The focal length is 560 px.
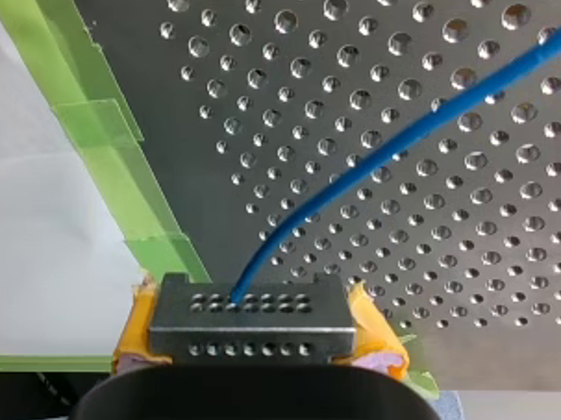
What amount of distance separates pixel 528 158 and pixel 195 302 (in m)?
0.185

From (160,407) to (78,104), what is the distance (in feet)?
0.732

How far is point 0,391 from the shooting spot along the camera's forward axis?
0.737 meters

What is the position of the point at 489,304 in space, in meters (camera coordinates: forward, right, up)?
(0.306, 0.111, -0.051)

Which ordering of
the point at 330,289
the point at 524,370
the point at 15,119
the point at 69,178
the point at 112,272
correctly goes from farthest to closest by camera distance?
the point at 112,272, the point at 524,370, the point at 69,178, the point at 15,119, the point at 330,289

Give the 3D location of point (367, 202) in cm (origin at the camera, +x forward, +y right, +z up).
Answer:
(27.6, 4.2, 0.4)

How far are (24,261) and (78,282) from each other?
0.041 metres

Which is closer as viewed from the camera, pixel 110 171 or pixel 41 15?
pixel 41 15

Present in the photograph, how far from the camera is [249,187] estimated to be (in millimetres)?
285

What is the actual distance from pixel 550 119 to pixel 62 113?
22.3cm

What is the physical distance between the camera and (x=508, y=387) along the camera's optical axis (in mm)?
352

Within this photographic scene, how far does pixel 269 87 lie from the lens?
0.802 feet

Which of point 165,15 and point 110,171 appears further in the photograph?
point 110,171

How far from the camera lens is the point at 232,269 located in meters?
0.332

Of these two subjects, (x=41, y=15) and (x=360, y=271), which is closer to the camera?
(x=41, y=15)

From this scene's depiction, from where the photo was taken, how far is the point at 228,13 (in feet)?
0.741

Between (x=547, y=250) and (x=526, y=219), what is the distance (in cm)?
2.1

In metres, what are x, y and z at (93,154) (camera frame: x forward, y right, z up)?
(0.293, -0.100, 0.030)

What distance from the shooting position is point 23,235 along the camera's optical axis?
0.361m

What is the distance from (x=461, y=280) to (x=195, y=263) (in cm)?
15.1

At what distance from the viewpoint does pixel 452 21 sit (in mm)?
212

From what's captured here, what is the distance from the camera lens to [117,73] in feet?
0.836

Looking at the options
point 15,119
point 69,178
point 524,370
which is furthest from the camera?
point 524,370
